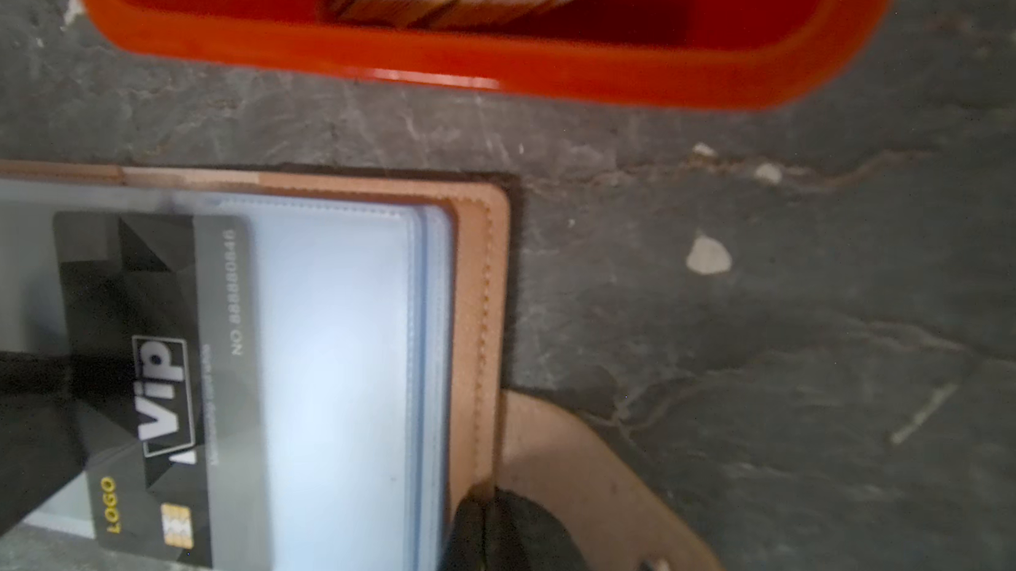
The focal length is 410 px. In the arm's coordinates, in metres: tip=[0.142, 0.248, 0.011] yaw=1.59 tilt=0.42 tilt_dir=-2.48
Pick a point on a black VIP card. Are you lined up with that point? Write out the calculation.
Black VIP card: at (156, 274)
Going straight down, the gripper lands at: (484, 507)
Gap right in the picture ≈ -0.075 m
Gap up in the picture ≈ 0.052 m
Picture right, in the arm's axes = (cos(yaw), sin(yaw)) = (cos(1.59), sin(1.59)) = (-0.019, 1.000)
Picture up, in the arm's axes = (-sin(yaw), cos(yaw)) = (-1.000, -0.019)
Move = gap right · picture right + gap up · picture up = -0.075 · (-0.019, 1.000) + 0.052 · (-1.000, -0.019) = (-0.051, -0.076) m
Goal = tip + move = (0.142, 0.248) + (-0.051, -0.076) = (0.091, 0.172) m
Length of the move = √((-0.051)² + (-0.076)²) = 0.092 m
Lined up (within 0.02 m)? 0.092 ≥ 0.02, so no
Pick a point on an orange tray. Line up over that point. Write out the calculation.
Orange tray: at (660, 23)
Going straight down, the gripper lands at: (484, 507)
Gap right in the picture ≈ 0.034 m
Gap up in the picture ≈ 0.096 m
Picture right, in the arm's axes = (cos(yaw), sin(yaw)) = (cos(1.59), sin(1.59)) = (-0.019, 1.000)
Picture up, in the arm's axes = (-sin(yaw), cos(yaw)) = (-1.000, -0.019)
Move = gap right · picture right + gap up · picture up = 0.034 · (-0.019, 1.000) + 0.096 · (-1.000, -0.019) = (-0.097, 0.032) m
Goal = tip + move = (0.142, 0.248) + (-0.097, 0.032) = (0.045, 0.280) m
Length of the move = √((-0.097)² + 0.032²) = 0.102 m
Lined up to begin with (within 0.02 m)? 0.102 ≥ 0.02, so no
